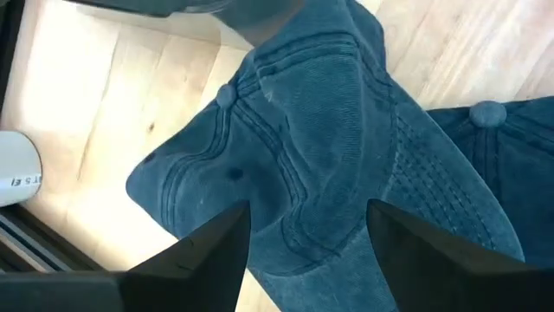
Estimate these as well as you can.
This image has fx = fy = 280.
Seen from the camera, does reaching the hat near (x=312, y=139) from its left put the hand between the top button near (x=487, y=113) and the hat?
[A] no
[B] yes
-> [A] no
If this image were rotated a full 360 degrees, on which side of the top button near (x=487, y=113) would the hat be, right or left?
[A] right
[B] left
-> [B] left
